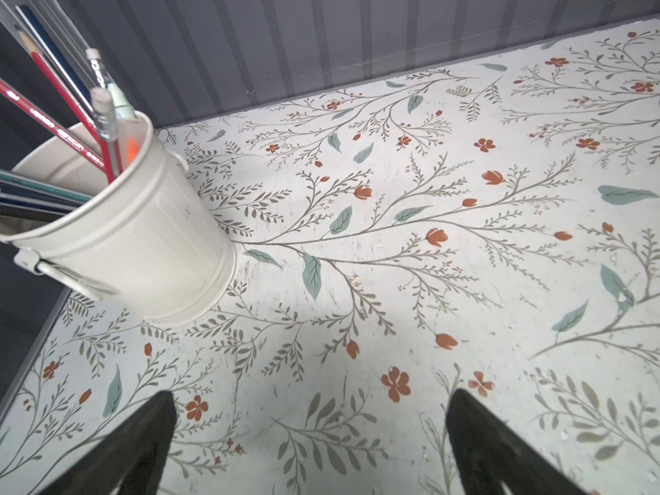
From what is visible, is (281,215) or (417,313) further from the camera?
(281,215)

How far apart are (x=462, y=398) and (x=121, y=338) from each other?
0.243m

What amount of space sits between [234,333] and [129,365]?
0.275 ft

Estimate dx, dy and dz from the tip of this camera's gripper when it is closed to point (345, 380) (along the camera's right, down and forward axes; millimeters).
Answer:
(16, 27, 78)

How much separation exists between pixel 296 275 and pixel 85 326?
0.188 meters

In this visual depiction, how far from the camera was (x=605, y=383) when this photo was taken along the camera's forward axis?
0.511 feet

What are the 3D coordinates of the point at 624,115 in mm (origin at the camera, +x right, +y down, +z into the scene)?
(250, -106, 256)

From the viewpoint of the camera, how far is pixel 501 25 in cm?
36.3

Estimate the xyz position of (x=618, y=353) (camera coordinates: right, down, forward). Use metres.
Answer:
(0.155, 0.054, 0.162)

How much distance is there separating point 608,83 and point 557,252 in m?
0.201

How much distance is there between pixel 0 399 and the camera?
0.704ft

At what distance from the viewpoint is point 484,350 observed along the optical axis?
0.172 metres

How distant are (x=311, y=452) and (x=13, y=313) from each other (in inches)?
12.15

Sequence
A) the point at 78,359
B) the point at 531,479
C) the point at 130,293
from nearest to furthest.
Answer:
the point at 531,479, the point at 130,293, the point at 78,359

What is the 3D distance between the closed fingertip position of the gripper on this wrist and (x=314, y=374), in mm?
87

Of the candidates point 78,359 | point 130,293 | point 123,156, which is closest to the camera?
point 123,156

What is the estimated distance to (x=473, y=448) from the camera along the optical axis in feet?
0.277

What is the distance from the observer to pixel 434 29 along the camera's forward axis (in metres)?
0.361

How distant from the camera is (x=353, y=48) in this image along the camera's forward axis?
0.373 metres

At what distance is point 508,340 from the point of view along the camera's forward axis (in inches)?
6.82

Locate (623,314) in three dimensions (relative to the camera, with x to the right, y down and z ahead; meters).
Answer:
(0.167, 0.036, 0.172)

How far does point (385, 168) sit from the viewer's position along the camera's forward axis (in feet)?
0.886

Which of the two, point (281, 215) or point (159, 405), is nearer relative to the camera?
point (159, 405)

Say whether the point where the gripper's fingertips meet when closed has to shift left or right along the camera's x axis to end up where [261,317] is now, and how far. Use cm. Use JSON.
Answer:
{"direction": "left", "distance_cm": 4.5}

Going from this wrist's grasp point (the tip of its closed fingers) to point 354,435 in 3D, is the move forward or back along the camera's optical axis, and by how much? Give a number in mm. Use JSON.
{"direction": "forward", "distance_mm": 62}

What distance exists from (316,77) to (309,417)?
0.397 meters

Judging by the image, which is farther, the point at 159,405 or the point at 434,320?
the point at 434,320
